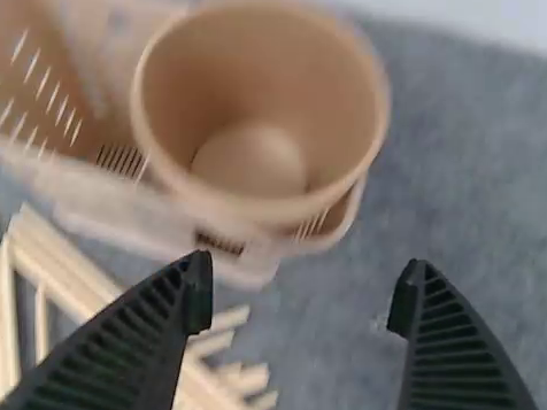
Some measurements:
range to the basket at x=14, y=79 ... 20.3 centimetres.
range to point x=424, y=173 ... 35.1 centimetres.
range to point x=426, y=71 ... 36.7 centimetres.
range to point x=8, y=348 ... 29.2 centimetres.
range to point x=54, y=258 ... 30.8 centimetres.
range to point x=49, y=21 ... 20.6 centimetres.
